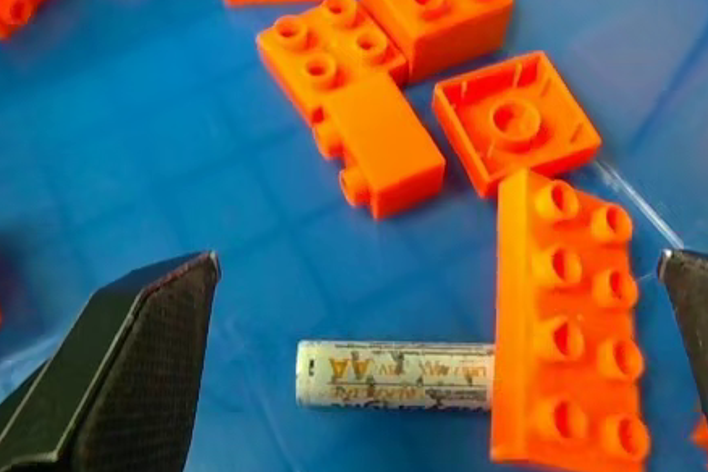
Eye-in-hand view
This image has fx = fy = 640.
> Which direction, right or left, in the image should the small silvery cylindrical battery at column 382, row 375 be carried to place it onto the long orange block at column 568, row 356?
Right
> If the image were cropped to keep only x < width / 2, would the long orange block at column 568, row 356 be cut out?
Yes
